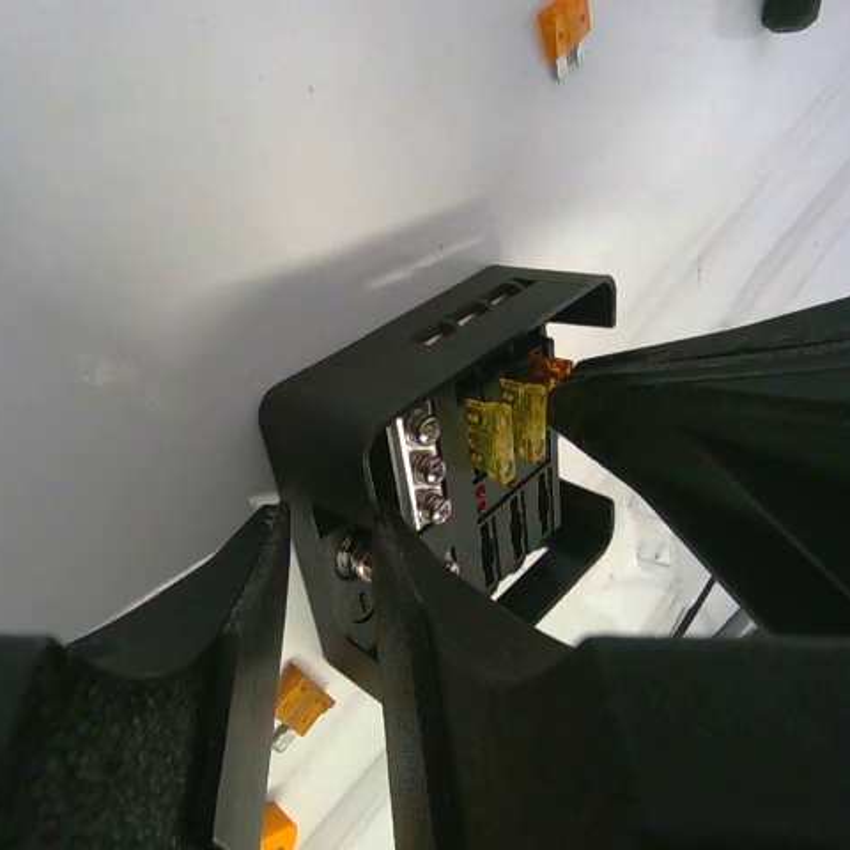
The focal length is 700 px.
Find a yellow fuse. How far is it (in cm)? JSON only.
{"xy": [489, 417], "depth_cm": 15.0}
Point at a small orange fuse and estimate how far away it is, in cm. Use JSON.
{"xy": [564, 52], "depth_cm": 17.8}
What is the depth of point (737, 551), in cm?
13.9
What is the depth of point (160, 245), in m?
0.121
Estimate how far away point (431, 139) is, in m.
0.158
